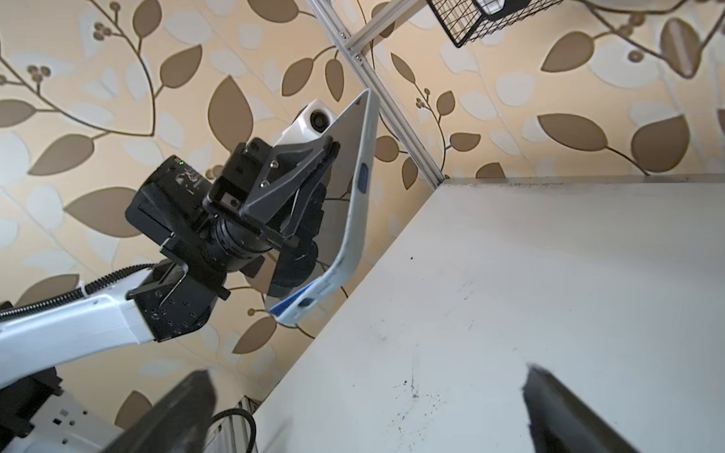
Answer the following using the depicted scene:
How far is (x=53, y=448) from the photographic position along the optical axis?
0.392 metres

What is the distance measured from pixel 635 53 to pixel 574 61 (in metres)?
0.075

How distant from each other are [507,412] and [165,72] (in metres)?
0.814

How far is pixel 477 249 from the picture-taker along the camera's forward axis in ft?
2.115

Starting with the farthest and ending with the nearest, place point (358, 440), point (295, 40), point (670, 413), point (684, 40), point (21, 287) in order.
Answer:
point (295, 40), point (21, 287), point (358, 440), point (684, 40), point (670, 413)

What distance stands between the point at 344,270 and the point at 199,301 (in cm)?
25.5

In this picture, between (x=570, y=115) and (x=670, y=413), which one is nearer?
(x=670, y=413)

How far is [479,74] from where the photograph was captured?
61.5cm

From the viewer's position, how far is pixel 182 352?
2.468ft

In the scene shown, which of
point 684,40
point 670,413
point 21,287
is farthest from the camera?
point 21,287

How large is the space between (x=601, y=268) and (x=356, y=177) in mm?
434

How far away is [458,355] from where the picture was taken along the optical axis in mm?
511

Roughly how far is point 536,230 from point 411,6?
0.453 meters

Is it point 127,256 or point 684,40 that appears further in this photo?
point 127,256

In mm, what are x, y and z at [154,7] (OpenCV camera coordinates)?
(-423, -416, 645)

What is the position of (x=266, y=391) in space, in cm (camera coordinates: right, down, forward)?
(-23.7, 37.5, 84.2)

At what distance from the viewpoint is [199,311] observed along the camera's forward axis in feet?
1.140

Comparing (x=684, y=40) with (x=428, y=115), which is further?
(x=428, y=115)

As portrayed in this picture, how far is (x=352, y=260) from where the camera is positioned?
0.152 metres

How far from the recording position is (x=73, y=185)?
0.627 m

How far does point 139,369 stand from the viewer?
0.722 metres

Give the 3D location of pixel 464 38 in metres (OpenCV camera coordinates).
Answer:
(0.123, -0.212, 0.384)

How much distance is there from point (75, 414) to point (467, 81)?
774 mm
